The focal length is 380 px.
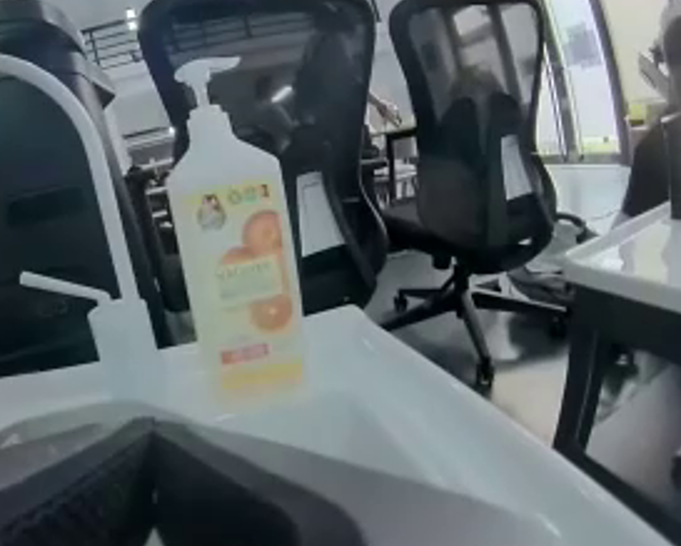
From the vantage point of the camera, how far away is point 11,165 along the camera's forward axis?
37.4 cm

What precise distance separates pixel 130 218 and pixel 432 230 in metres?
0.801

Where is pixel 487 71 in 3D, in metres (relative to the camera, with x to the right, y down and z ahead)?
(0.418, -0.505, 0.979)

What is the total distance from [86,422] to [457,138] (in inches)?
40.86

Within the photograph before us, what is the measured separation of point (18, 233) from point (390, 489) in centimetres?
56.4

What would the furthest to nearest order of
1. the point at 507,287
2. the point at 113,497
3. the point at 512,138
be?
the point at 507,287, the point at 512,138, the point at 113,497

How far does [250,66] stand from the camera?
62.4 centimetres

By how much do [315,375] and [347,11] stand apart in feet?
2.329

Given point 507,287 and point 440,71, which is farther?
point 507,287

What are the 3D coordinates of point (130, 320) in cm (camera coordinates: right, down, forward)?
(-17.5, 4.5, 29.0)

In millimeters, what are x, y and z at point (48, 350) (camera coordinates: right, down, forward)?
(-424, 132, 448)

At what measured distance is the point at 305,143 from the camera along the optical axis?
0.732 m

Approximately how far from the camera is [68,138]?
423 millimetres

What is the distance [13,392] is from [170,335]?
344 mm

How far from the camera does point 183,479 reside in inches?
3.34

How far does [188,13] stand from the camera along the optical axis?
1.713 feet

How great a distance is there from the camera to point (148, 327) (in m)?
0.303

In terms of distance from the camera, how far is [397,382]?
341 millimetres

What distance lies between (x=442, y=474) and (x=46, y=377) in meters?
0.392

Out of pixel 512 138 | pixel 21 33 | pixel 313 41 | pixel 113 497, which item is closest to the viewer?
pixel 113 497

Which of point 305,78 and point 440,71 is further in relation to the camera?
point 440,71

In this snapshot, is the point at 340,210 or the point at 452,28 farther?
the point at 452,28

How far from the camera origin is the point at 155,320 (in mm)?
589
